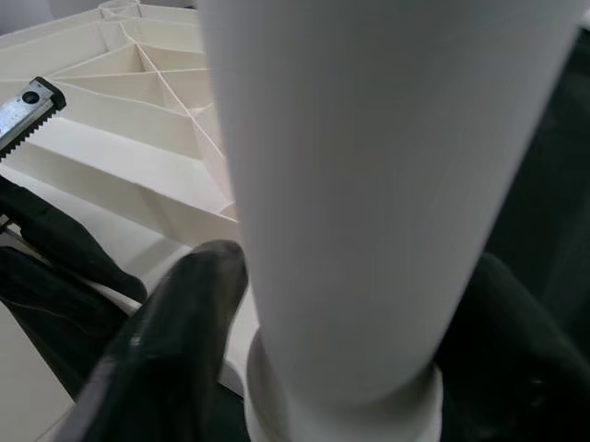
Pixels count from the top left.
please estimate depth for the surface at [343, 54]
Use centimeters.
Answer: 4.1 cm
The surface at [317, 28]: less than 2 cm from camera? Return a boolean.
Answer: false
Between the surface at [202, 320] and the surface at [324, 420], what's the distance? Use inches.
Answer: 1.2 in
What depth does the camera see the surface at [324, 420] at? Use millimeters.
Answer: 68 mm
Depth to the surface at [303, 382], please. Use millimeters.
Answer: 64 mm
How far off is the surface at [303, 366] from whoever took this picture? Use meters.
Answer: 0.062 m
